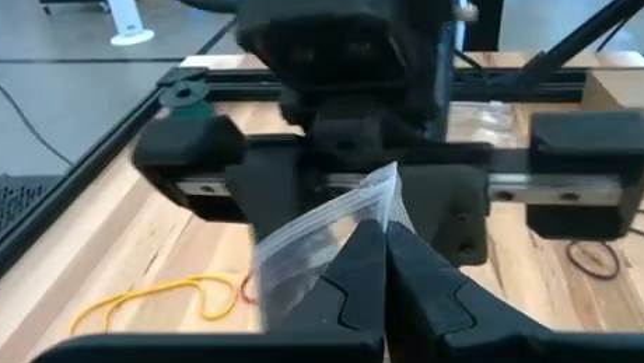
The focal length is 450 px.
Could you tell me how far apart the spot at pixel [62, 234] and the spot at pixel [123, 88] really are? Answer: ~2.406 m
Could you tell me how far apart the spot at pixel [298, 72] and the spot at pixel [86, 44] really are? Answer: ~3.739 m
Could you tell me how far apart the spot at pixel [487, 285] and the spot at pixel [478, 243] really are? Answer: ~0.220 m
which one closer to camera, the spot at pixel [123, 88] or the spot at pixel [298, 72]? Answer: the spot at pixel [298, 72]
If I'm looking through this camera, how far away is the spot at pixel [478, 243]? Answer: ~0.168 m
